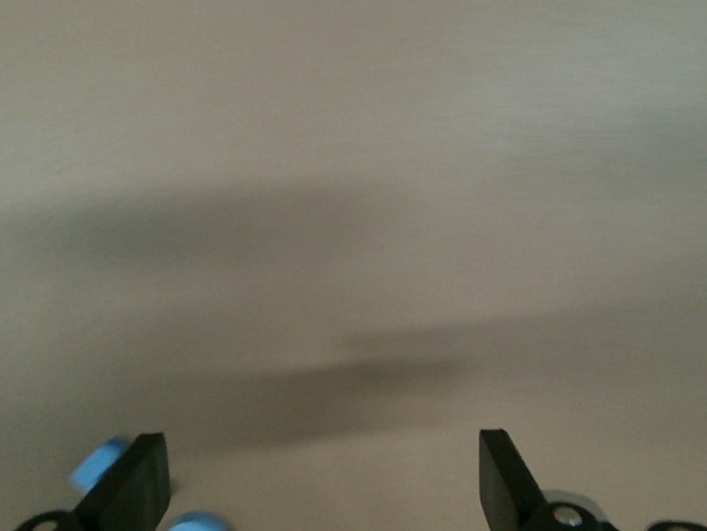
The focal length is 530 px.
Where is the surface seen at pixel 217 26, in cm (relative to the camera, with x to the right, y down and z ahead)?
(-5.5, -9.7, 21.0)

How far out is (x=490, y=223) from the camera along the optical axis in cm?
22.1

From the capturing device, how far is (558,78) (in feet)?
0.688

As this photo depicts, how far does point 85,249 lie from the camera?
22.8 cm

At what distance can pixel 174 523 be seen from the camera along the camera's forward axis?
24.7 centimetres

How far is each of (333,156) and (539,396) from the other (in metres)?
0.138

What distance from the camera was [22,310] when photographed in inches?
9.21

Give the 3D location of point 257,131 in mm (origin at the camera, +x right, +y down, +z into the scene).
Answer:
(-40, -55, 217)

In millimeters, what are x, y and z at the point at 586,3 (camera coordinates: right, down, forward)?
(93, -105, 204)

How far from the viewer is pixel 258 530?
0.820 feet

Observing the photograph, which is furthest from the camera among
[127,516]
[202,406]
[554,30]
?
[202,406]

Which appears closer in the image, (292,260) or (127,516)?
(127,516)

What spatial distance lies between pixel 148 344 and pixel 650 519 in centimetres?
24.1

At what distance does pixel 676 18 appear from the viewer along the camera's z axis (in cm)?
20.4

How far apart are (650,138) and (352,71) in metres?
0.125

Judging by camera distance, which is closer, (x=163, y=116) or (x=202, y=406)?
(x=163, y=116)

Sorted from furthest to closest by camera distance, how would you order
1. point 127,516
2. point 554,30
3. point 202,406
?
1. point 202,406
2. point 554,30
3. point 127,516

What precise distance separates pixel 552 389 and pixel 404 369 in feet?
0.215

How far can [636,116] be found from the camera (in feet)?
0.693

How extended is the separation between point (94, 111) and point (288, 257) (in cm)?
10.1

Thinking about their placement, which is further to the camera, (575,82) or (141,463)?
(575,82)

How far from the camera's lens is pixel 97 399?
0.789ft
